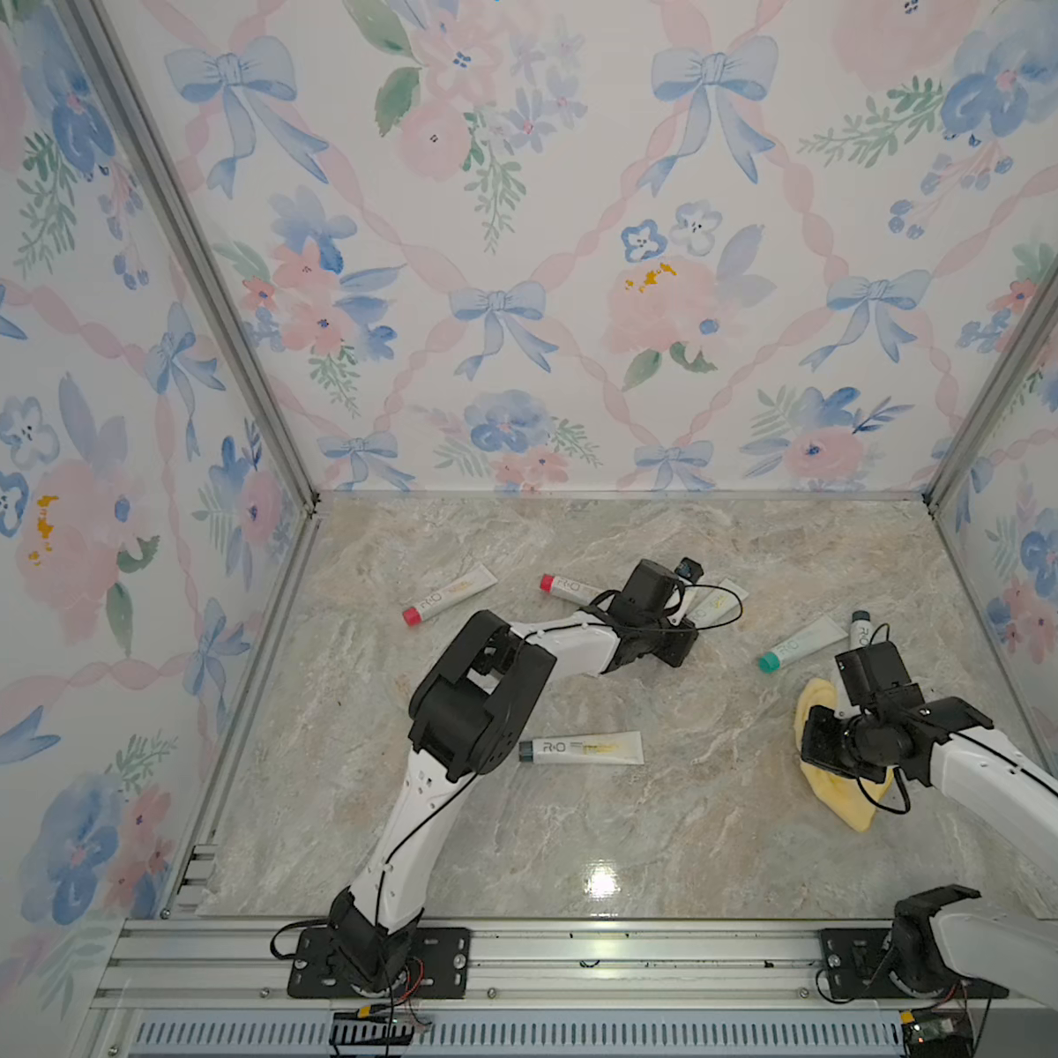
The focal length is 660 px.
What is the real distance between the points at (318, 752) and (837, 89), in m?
1.07
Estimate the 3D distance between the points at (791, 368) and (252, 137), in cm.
81.0
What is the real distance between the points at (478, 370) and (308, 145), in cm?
36.6
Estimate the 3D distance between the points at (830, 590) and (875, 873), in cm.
44.3
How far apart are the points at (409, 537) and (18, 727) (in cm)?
62.9
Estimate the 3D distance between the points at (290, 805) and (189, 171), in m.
0.82
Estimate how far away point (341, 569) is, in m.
1.13
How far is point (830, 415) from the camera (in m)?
1.13
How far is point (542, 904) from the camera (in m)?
0.80
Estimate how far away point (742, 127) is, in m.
0.81
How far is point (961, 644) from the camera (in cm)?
103.4
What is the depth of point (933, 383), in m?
1.08
